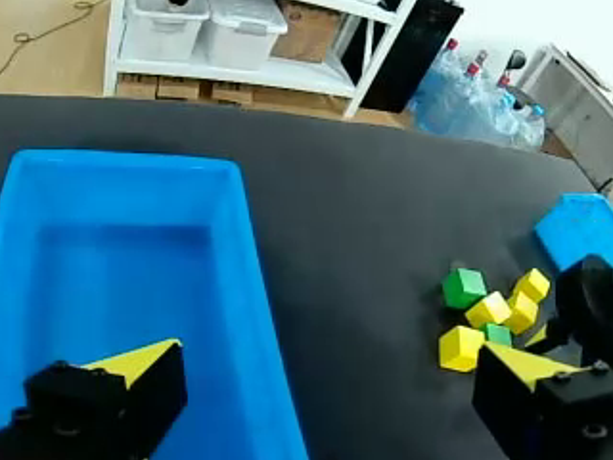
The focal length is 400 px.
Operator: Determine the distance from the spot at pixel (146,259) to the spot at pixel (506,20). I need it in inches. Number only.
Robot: 108.7
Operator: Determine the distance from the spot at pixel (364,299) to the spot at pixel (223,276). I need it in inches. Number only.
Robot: 5.1
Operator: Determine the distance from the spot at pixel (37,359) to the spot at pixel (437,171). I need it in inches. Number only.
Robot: 19.7
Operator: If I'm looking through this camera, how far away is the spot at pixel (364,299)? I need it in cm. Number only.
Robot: 35.0
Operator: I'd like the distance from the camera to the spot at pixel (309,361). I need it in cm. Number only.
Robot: 29.5
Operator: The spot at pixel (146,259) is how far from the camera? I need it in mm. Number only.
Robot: 295
